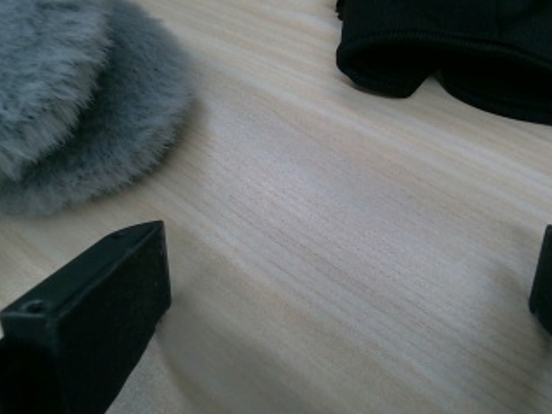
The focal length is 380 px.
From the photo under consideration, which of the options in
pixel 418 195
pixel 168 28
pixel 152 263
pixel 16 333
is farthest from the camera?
pixel 168 28

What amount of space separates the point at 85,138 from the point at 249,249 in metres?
0.055

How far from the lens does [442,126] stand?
0.385 ft

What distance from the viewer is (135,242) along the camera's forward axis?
0.250 ft

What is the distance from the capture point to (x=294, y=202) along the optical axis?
110 mm

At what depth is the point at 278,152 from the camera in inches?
4.67

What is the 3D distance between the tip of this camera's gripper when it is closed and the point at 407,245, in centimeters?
2.0

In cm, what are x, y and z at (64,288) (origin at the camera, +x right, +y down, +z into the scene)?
(-3.2, 1.2, 6.0)

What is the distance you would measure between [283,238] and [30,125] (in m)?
0.067

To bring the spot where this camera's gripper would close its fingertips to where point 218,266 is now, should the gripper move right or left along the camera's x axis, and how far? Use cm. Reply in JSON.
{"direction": "left", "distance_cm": 3.5}

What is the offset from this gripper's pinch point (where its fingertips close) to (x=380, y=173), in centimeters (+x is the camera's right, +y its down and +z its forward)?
(1.2, -1.9, 0.1)

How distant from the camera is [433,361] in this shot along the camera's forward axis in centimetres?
8.7

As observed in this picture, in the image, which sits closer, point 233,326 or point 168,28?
point 233,326

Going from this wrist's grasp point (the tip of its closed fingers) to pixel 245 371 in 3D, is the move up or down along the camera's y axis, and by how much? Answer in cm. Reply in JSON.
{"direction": "down", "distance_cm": 3.1}

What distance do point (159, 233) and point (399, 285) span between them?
6.1 cm

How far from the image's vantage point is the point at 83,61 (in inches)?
3.76

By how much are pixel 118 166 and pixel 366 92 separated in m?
0.083

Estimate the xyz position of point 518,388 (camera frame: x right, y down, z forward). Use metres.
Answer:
(0.057, 0.043, 0.082)

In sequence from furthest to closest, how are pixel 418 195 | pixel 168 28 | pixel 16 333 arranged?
pixel 168 28
pixel 418 195
pixel 16 333

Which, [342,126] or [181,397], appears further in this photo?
[342,126]

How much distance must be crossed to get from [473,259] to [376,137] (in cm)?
4.7

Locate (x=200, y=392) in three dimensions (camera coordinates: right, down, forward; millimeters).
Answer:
(-17, 44, 90)

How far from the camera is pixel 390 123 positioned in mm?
120

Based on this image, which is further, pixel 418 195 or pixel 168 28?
pixel 168 28

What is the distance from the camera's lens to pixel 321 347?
9.1 centimetres

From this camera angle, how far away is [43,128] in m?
0.095

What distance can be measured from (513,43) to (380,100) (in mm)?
42
